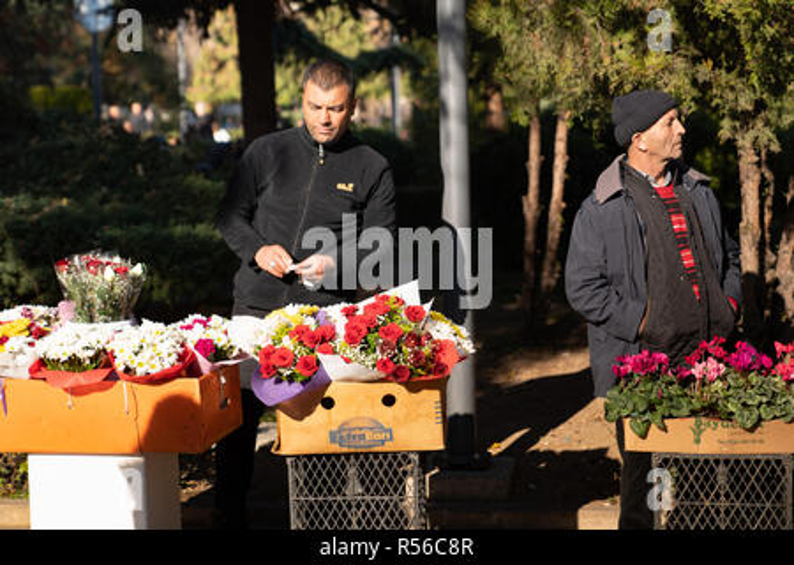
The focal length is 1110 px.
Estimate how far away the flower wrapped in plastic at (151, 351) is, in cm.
401.2
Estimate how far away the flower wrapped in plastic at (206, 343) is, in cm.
433.6
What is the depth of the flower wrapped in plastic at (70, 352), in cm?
407.4
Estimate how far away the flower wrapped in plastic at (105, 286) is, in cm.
436.7
